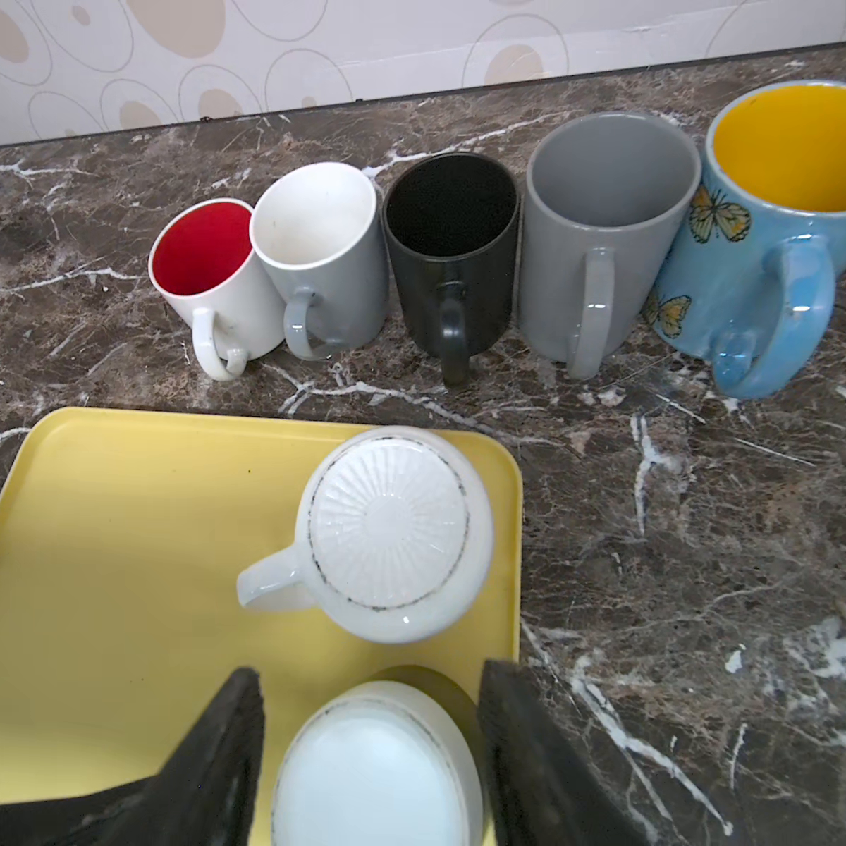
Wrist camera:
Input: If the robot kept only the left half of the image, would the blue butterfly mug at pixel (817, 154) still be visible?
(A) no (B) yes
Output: A
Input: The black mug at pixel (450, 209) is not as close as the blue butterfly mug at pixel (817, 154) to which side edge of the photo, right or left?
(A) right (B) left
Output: A
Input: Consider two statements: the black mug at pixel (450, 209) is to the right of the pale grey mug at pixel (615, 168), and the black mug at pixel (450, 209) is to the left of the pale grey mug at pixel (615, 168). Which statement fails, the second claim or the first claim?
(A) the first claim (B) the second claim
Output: A
